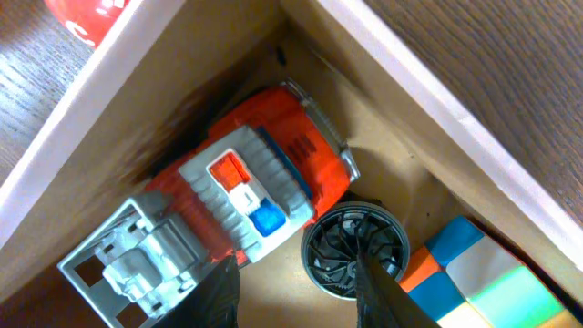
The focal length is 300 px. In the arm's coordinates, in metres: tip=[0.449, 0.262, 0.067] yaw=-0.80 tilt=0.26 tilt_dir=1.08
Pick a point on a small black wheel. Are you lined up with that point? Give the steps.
Small black wheel: at (359, 224)
Spot straight below the gripper: (299, 202)
Gap right in the image ≈ 0.030 m
Gap up in the image ≈ -0.001 m
Image right, in the arm's axes = (cos(yaw), sin(yaw)) = (cos(-0.80), sin(-0.80)) = (0.697, -0.717)
Image up, in the arm's axes = (-sin(yaw), cos(yaw)) = (0.717, 0.697)
Move = gap right × image right + gap up × image up = 0.030 × (0.697, -0.717) + (-0.001) × (0.717, 0.697) = (0.020, -0.022) m
Target = tip + move = (0.449, 0.262) + (0.020, -0.022) = (0.469, 0.240) m
Length of the move = √(0.020² + (-0.022)²) = 0.030 m
Lined up (within 0.02 m)? 0.030 ≥ 0.02, so no
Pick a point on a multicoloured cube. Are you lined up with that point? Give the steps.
Multicoloured cube: at (475, 288)
Spot straight below the gripper: (299, 202)
Gap right in the image ≈ 0.073 m
Gap up in the image ≈ -0.018 m
Image right, in the arm's axes = (cos(yaw), sin(yaw)) = (cos(-0.80), sin(-0.80)) = (0.697, -0.717)
Image up, in the arm's axes = (-sin(yaw), cos(yaw)) = (0.717, 0.697)
Move = gap right × image right + gap up × image up = 0.073 × (0.697, -0.717) + (-0.018) × (0.717, 0.697) = (0.038, -0.065) m
Target = tip + move = (0.449, 0.262) + (0.038, -0.065) = (0.487, 0.197) m
Length of the move = √(0.038² + (-0.065)²) = 0.075 m
Lined up (within 0.02 m)? 0.075 ≥ 0.02, so no
